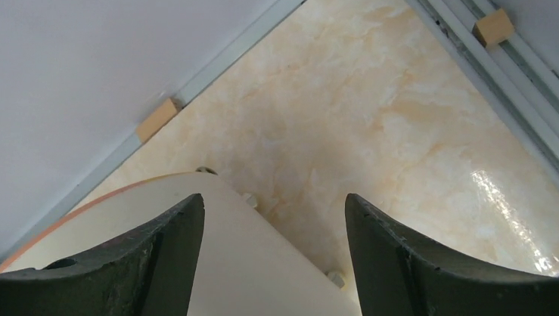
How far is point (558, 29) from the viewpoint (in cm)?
27.6

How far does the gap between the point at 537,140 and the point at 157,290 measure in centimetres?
32.2

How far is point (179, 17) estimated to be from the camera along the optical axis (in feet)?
1.065

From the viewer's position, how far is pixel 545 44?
0.969 feet

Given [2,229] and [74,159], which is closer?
[74,159]

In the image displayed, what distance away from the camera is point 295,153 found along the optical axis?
0.362 m

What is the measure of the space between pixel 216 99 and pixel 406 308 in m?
0.358

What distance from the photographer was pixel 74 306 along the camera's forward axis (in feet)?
0.182

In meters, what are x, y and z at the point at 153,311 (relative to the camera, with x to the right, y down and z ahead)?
(-0.034, 0.042, 0.089)

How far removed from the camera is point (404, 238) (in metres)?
0.092

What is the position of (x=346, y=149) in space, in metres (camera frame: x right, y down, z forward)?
(0.069, -0.009, 0.339)

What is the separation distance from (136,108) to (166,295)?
0.379 metres

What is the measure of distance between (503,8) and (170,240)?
364 mm

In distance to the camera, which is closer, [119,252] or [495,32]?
[119,252]

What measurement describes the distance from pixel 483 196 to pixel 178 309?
28.3 centimetres

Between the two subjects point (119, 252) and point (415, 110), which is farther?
point (415, 110)

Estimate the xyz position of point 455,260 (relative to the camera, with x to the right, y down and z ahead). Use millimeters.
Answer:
(42, 24, 77)

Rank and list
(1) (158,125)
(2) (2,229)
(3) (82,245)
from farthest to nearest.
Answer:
1. (2) (2,229)
2. (1) (158,125)
3. (3) (82,245)

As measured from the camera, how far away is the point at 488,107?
0.946ft

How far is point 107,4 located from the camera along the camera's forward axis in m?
0.271

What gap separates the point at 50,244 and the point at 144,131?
1.025 ft

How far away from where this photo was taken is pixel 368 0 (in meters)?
0.330

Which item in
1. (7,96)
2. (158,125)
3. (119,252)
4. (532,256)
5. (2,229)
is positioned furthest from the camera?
(2,229)
